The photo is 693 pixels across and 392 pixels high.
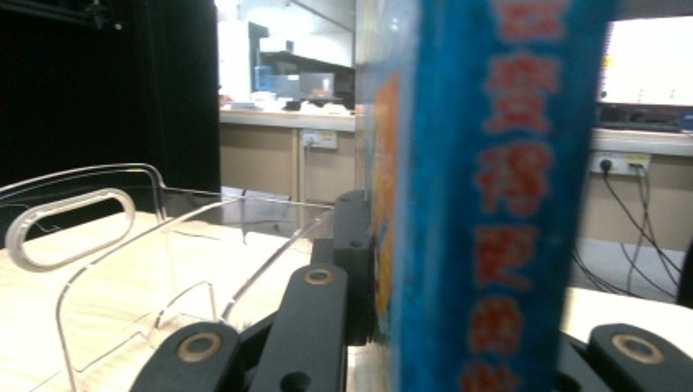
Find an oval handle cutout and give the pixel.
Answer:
(69, 227)

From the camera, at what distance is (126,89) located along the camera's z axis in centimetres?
125.6

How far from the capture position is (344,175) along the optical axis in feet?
5.241

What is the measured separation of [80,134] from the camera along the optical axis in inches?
45.34

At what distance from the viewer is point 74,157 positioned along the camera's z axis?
113.7 cm

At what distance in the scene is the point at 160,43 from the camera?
1.298 metres

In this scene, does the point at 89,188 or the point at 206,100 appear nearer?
the point at 89,188

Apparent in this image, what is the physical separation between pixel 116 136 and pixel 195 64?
411mm

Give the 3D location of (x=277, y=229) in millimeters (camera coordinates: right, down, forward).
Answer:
(-49, 24, 255)

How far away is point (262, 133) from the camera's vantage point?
5.492ft

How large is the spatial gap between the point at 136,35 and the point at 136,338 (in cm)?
129.6

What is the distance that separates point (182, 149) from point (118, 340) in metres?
1.274

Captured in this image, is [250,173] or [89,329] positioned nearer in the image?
[89,329]

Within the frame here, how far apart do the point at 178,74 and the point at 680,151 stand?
1.798 metres

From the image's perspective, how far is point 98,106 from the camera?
1.189 meters

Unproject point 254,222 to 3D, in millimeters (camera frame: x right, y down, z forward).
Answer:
(-67, 20, 258)

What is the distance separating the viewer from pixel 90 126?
1176 mm

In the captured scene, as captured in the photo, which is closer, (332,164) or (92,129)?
(92,129)
